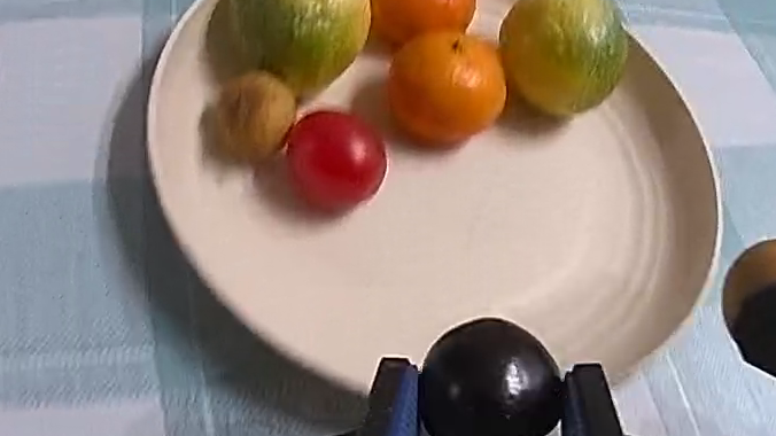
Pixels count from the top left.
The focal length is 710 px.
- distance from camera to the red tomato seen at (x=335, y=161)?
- Somewhere near 22.9cm.
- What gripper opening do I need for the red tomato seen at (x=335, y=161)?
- It measures about 3.4cm.
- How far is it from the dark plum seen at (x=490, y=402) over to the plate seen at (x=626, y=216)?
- Around 17.6cm.
